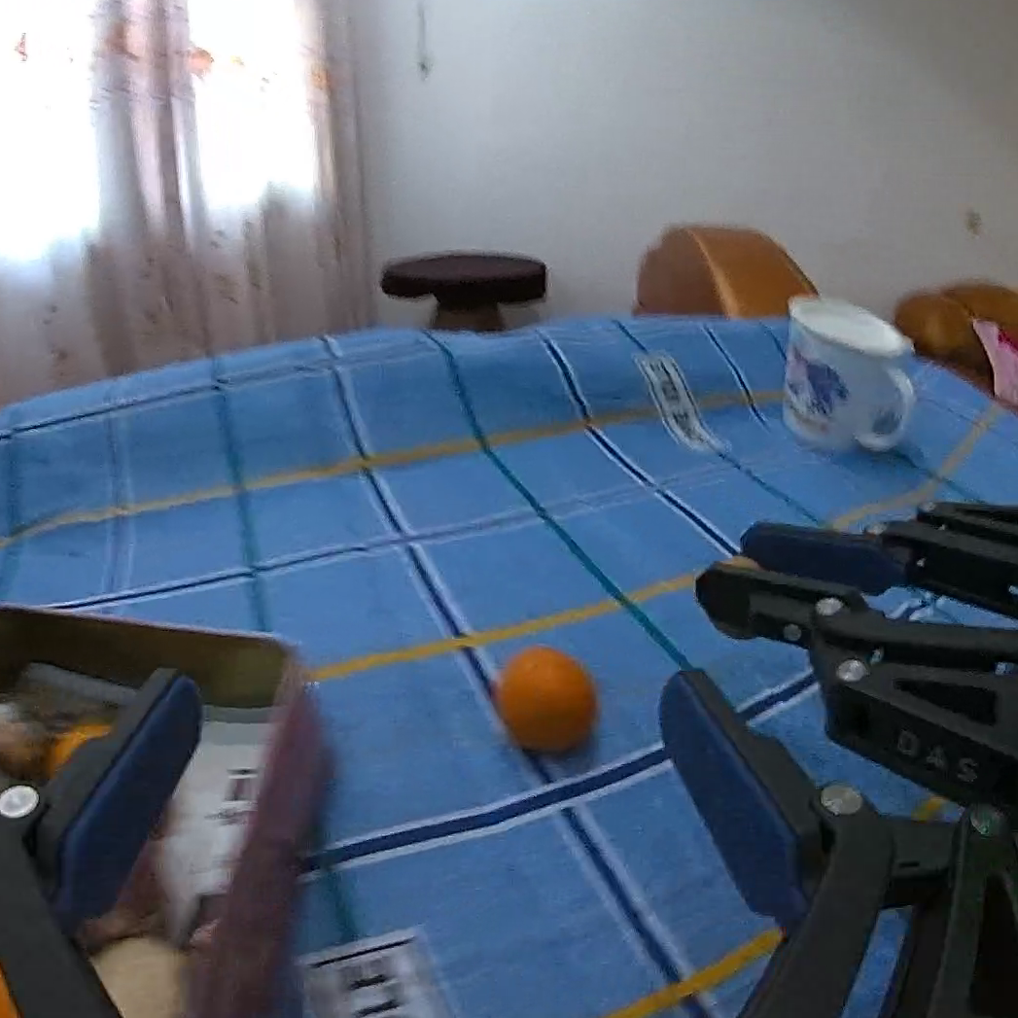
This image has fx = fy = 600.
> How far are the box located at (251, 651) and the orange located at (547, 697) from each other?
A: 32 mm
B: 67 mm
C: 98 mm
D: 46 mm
C
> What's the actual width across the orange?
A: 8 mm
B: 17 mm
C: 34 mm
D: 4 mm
C
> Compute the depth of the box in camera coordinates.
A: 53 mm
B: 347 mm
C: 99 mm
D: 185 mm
D
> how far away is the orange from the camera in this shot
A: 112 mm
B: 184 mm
B
